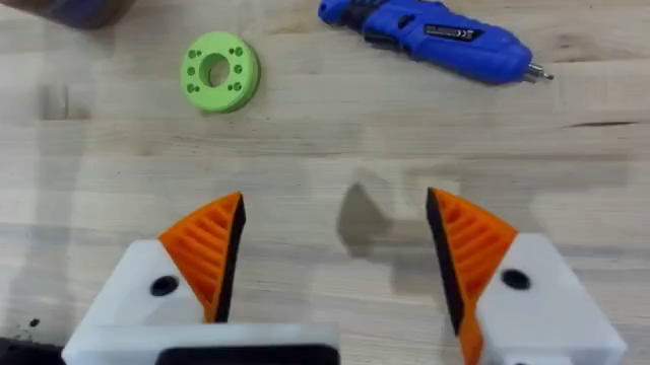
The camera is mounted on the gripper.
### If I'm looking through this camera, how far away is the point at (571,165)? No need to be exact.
34 cm

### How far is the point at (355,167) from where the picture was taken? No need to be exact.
39 cm

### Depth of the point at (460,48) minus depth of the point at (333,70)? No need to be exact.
-7 cm

